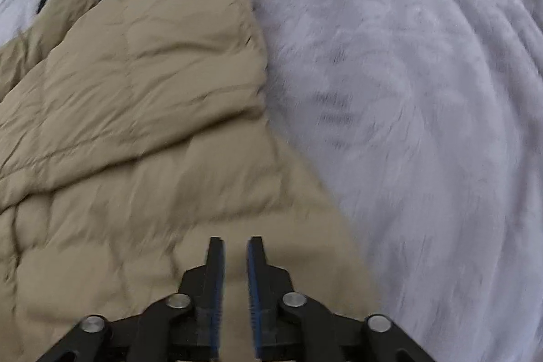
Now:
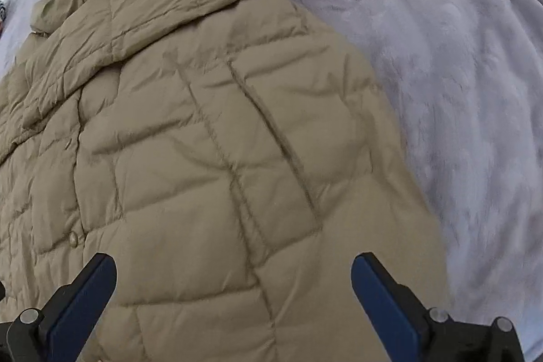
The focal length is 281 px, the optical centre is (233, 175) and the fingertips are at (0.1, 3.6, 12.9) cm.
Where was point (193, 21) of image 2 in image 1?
[127, 162]
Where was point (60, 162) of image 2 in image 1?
[0, 296]
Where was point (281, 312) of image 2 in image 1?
out of view
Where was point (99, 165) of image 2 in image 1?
[35, 329]
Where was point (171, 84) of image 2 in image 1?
[101, 258]
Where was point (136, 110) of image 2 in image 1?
[65, 280]
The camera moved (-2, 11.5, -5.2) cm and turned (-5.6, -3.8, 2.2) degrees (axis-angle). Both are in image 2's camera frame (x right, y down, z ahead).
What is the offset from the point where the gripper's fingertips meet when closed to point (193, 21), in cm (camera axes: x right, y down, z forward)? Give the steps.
Same point in image 1: (127, 162)
Lens distortion: too large to triangulate
Depth ~ 22.9 cm
Right of the camera ~ -3.7 cm
Down from the camera ~ -14.3 cm
From the fingertips = (right, down, depth) - fingertips = (-3.7, -14.3, 22.9) - (0.1, 3.6, 12.9) = (-3.8, -17.9, 10.0) cm
Between the fingers? no
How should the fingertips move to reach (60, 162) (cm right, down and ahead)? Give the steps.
Same point in image 1: (0, 296)
Lens distortion: too large to triangulate
Depth ~ 25.5 cm
Right of the camera ~ -18.2 cm
Down from the camera ~ -1.4 cm
From the fingertips = (right, down, depth) - fingertips = (-18.2, -1.4, 25.5) - (0.1, 3.6, 12.9) = (-18.3, -5.0, 12.6) cm
Between the fingers? no
